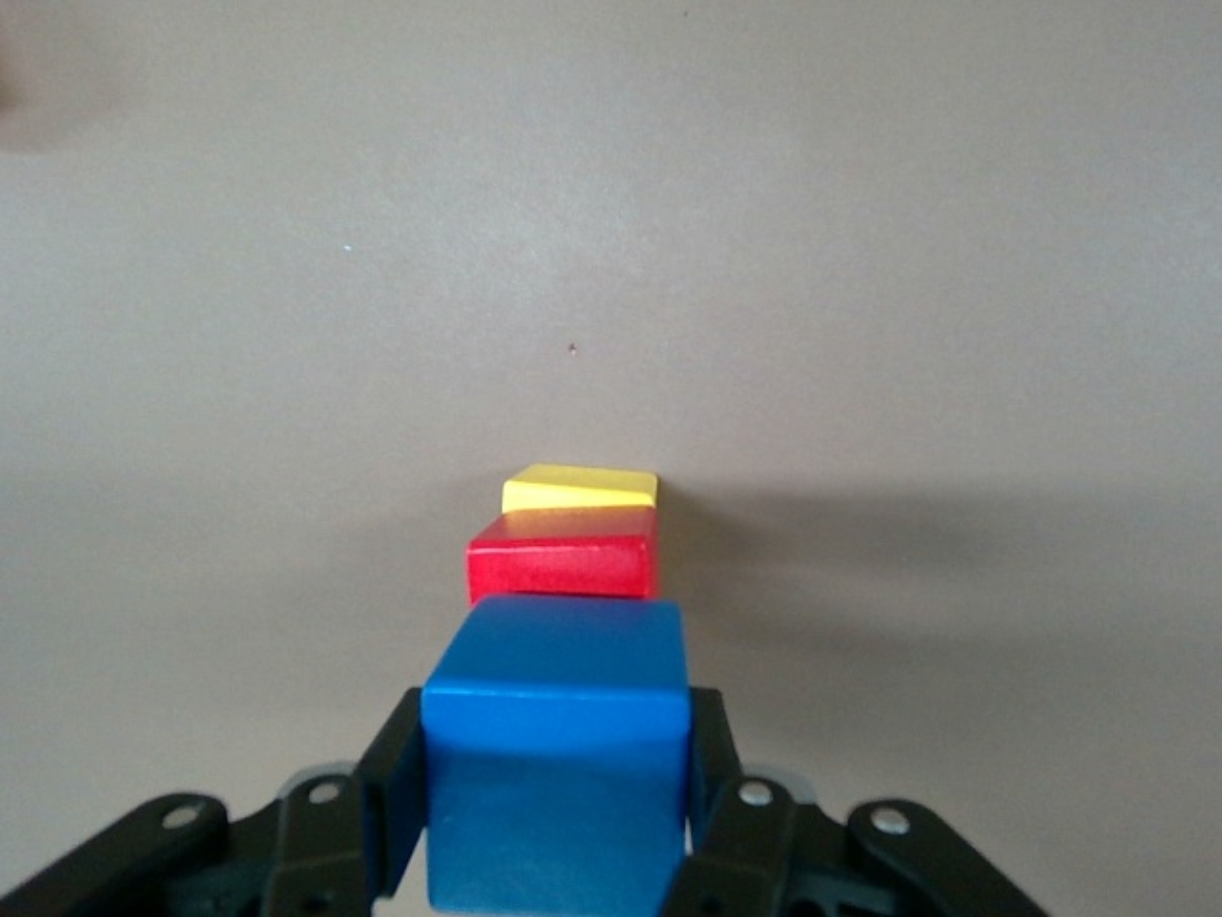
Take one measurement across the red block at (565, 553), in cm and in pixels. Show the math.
Physical size ~ 4.8 cm
Edges: (467, 557), (656, 551)
Size in the image = sqrt((656 - 467)**2 + (557 - 551)**2) = 189 px
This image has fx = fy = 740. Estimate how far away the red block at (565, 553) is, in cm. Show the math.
Distance from the camera = focal length * physical size / size in the image = 740 * 4.8 / 189 = 18.8 cm
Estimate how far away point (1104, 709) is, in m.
0.280
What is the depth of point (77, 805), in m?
0.327
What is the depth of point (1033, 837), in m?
0.289
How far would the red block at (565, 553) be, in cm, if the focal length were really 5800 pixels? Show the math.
Distance from the camera = focal length * physical size / size in the image = 5800 * 4.8 / 189 = 147.3 cm
